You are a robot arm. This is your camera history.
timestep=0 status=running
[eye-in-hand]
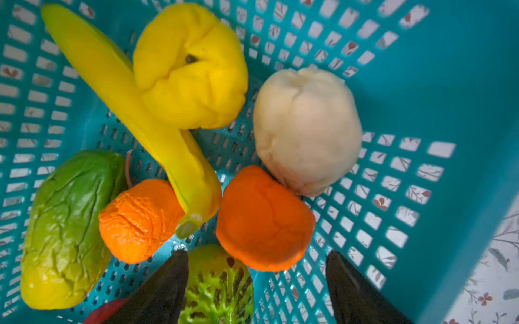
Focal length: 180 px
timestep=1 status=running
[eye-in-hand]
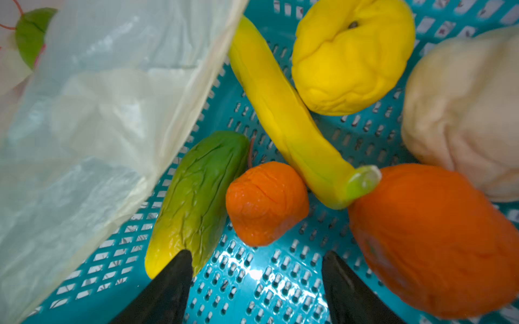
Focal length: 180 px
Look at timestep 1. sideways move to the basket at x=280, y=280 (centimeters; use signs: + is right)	+2.0
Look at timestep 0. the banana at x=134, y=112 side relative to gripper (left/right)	left
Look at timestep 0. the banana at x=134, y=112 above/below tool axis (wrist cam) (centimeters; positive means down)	-5.7
